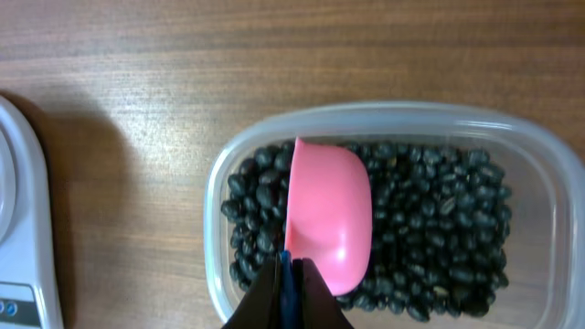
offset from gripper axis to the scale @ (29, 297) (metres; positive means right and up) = -0.211, -0.126
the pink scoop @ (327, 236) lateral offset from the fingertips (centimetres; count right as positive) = +1.6
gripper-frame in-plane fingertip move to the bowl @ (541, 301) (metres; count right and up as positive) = +0.157, -0.083
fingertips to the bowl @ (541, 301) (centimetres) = 18.8
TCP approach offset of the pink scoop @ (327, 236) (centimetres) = 2.6
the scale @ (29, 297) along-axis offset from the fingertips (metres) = 0.099
